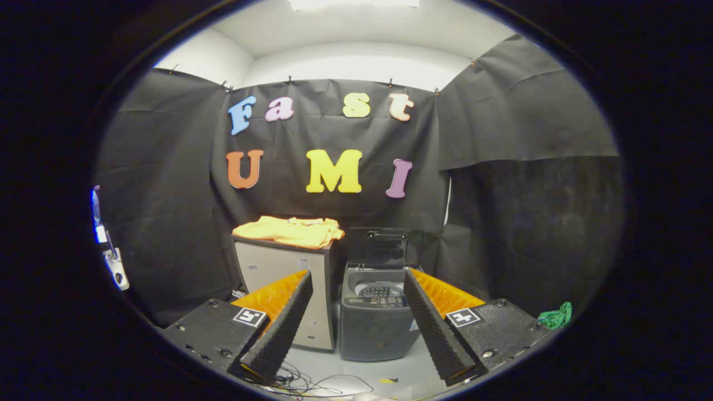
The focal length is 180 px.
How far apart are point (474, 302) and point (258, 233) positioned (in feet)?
2.151

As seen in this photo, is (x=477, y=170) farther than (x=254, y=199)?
No

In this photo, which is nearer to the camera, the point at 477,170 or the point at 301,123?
the point at 477,170

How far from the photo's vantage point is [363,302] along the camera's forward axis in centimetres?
58.4

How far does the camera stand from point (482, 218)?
0.838 m

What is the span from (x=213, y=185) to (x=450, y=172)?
1.727m

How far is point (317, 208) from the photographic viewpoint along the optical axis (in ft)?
3.789

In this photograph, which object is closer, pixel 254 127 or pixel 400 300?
pixel 400 300

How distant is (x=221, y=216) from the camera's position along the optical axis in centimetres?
103.4

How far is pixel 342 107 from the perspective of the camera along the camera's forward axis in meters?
1.068

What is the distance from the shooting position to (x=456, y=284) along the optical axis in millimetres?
923

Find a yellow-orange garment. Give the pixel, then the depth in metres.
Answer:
(289,230), 0.630 metres

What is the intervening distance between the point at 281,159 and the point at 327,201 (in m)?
0.453

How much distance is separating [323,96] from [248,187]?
90.3cm

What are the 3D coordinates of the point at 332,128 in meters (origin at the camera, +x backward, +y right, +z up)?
(-1.079, -0.190, 0.558)

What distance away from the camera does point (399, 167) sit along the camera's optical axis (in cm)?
117.9

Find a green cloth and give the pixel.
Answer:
(555, 317)

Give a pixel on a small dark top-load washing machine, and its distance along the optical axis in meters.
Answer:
[374,325], 0.573 meters

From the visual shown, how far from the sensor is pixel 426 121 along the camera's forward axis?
43.88 inches

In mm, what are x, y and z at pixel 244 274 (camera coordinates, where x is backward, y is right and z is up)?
(-543, -465, -328)

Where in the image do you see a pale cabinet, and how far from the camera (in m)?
(278, 267), 0.548 m
